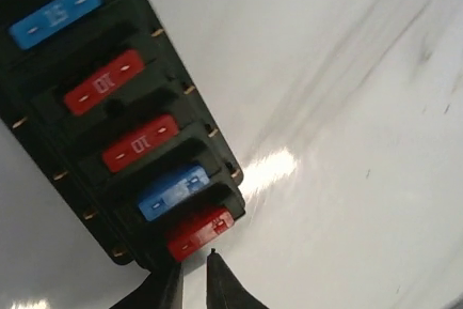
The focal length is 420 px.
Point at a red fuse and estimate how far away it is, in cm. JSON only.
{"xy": [114, 75], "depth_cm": 10.8}
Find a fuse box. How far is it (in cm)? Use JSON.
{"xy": [56, 32], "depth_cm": 10.2}
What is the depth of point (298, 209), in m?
0.162
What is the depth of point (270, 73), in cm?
14.0
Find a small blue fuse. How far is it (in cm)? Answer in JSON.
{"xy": [171, 189], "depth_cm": 12.1}
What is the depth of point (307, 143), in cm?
15.3
